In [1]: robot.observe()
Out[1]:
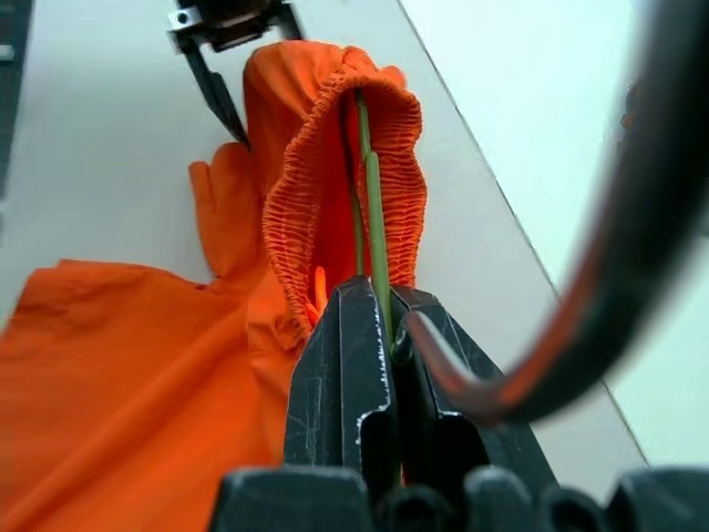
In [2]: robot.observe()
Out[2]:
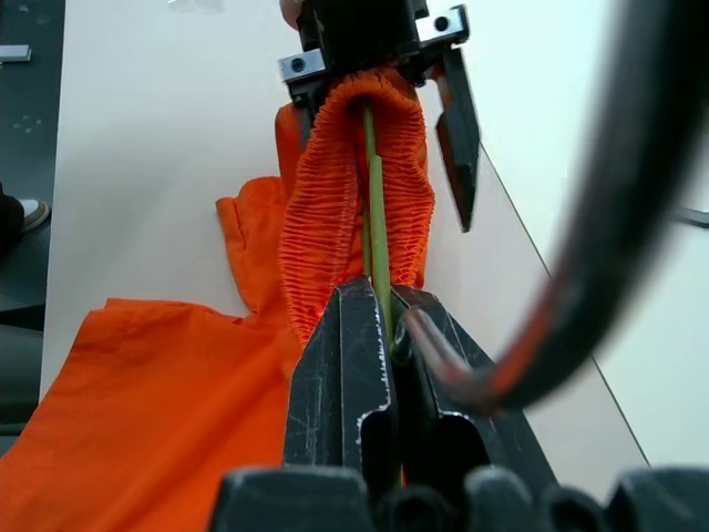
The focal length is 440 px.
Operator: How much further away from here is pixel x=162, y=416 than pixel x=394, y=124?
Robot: Roughly 12.5 centimeters.
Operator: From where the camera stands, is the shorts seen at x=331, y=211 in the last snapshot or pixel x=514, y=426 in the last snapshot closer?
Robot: Pixel x=514, y=426 in the last snapshot.
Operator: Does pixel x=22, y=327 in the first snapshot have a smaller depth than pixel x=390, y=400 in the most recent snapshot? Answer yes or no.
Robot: No.
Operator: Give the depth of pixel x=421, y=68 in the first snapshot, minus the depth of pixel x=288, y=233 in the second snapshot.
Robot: 32.7 centimeters.
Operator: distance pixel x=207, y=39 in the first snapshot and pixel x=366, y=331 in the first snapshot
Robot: Roughly 26.5 centimeters.
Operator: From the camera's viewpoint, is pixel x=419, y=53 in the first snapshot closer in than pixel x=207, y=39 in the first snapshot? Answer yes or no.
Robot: No.
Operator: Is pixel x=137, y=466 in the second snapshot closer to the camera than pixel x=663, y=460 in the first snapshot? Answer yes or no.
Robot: Yes.
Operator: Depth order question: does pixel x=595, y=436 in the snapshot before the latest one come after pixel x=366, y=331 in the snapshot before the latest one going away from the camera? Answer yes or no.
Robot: Yes.
